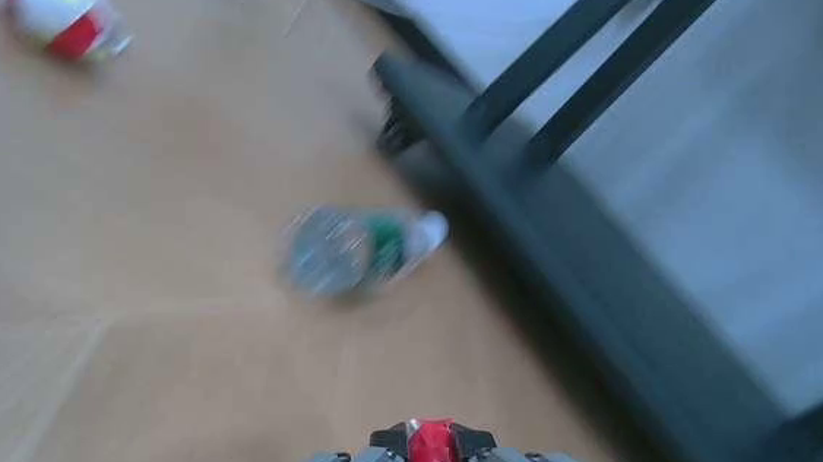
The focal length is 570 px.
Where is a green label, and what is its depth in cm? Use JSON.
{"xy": [383, 246], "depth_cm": 41.0}
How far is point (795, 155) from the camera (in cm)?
78.9
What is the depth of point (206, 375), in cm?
30.3
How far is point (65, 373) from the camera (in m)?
0.25
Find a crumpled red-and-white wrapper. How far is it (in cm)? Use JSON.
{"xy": [59, 6], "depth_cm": 36.3}
